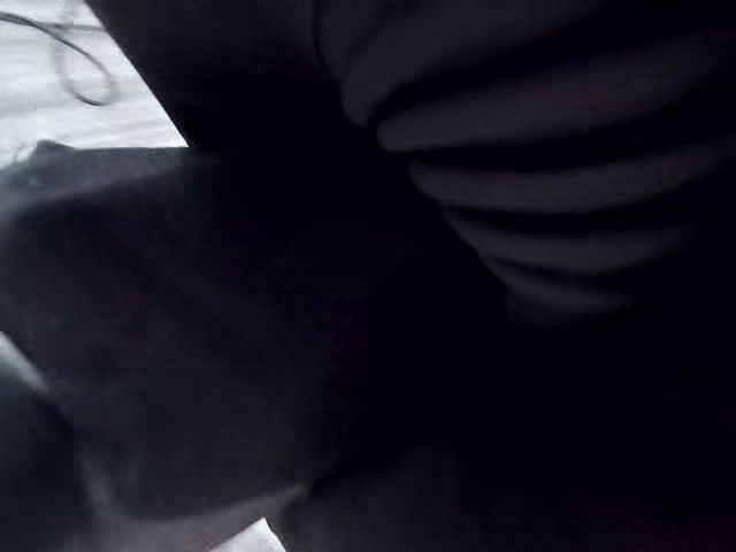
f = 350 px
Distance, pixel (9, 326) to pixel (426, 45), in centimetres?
12 centimetres or so.
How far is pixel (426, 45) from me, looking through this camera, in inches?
That's 3 inches.
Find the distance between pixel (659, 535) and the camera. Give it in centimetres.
8 centimetres, roughly.
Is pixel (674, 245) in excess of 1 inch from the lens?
Yes
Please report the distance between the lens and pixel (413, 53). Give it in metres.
It's roughly 0.07 metres from the lens.
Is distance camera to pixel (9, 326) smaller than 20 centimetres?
Yes
